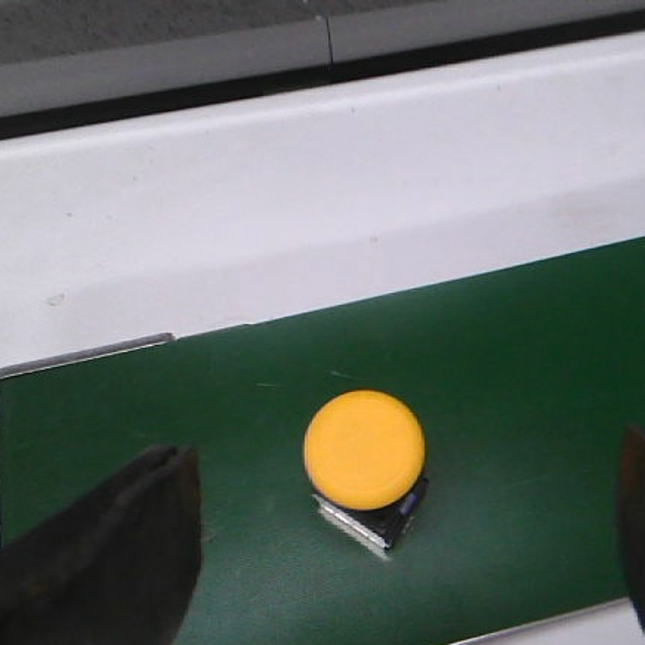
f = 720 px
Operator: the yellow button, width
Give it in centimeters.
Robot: 3.9
